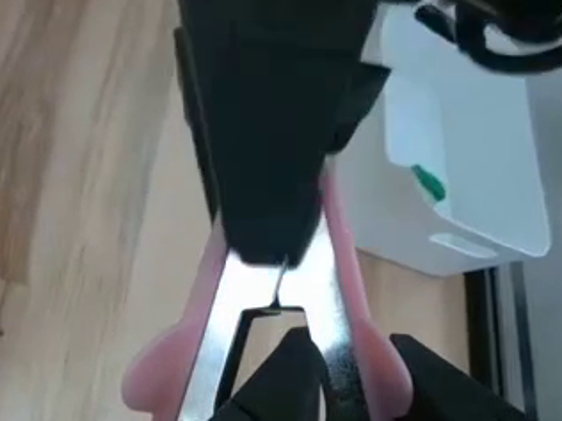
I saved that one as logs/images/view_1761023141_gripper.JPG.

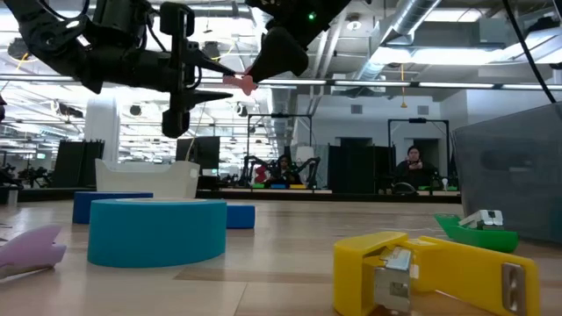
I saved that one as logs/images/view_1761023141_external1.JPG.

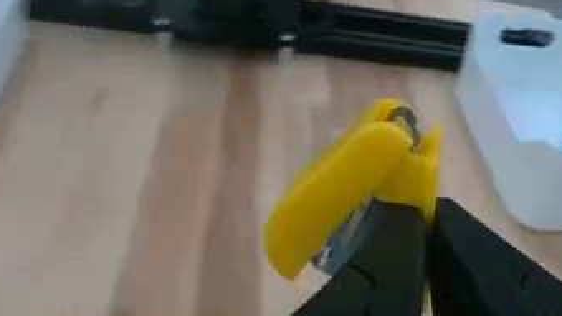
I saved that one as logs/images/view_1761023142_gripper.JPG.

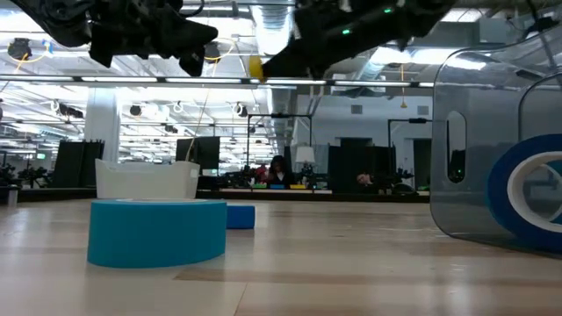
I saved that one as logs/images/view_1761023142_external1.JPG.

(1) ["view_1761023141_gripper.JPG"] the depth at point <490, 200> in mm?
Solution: I'd estimate 439 mm.
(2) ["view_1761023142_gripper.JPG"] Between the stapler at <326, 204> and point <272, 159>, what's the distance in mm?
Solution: The distance is about 312 mm.
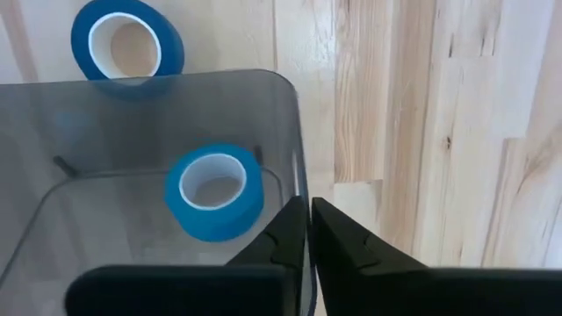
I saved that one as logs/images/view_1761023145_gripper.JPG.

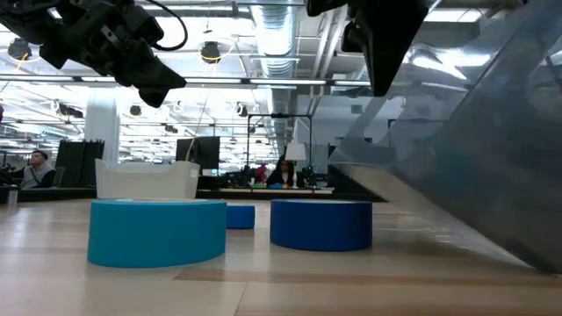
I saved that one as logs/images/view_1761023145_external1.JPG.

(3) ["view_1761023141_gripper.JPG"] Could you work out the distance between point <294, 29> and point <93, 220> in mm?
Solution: Looks like 231 mm.
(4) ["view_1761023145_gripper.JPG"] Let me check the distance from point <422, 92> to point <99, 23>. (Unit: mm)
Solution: They're about 234 mm apart.
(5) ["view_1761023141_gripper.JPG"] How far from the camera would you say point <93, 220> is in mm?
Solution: 299 mm from the camera.
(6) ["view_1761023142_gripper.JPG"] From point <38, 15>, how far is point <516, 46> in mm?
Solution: I'd say 425 mm.
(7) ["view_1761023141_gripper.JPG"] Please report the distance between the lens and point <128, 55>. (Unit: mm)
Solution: Maybe 351 mm.
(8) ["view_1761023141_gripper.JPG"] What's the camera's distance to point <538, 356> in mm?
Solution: The camera is 2023 mm from point <538, 356>.
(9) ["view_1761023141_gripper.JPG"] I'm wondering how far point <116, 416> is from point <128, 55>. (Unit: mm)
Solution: I'd say 206 mm.
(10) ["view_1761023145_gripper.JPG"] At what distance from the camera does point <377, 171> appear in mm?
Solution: That's 248 mm.
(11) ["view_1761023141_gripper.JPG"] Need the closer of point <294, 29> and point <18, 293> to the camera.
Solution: point <294, 29>
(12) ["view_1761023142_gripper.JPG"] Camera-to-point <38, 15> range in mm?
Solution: Estimated at 497 mm.
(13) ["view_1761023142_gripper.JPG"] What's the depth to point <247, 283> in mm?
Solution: It's roughly 333 mm from the lens.
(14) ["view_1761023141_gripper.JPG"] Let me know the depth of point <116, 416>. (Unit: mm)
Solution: 268 mm from the camera.
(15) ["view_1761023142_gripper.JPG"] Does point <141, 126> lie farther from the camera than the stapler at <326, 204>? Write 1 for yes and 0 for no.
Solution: 1
